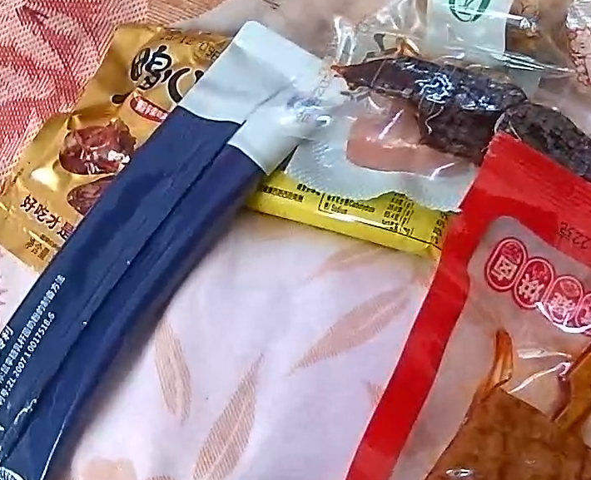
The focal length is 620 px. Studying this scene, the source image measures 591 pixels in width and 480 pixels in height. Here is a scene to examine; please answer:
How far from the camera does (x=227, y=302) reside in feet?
0.570

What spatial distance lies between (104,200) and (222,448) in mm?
80

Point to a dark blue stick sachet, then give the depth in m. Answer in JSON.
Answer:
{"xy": [101, 299], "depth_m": 0.171}

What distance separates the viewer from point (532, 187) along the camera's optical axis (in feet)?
0.456

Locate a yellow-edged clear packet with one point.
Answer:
(351, 190)

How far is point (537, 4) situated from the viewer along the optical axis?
0.160m

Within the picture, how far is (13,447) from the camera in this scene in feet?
0.535

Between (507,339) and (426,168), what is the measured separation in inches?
2.17

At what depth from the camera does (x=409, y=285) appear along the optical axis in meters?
0.166

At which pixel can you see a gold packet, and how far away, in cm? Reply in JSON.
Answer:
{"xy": [101, 132], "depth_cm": 19.9}

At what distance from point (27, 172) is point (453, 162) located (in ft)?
0.459

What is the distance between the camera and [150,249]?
0.572ft

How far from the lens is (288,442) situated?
14.8 centimetres

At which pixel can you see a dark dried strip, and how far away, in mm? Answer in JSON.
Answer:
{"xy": [484, 114], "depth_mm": 157}

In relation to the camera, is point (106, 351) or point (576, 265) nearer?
point (576, 265)

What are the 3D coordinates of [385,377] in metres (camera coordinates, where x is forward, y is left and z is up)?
(0.152, -0.022, -0.034)

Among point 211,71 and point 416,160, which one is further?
point 211,71

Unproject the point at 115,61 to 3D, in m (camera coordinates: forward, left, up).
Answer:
(0.209, 0.065, 0.064)

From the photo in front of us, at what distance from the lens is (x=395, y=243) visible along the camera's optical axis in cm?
17.2

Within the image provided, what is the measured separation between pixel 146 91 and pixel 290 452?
12.5 centimetres

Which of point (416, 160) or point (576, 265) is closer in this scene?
point (576, 265)
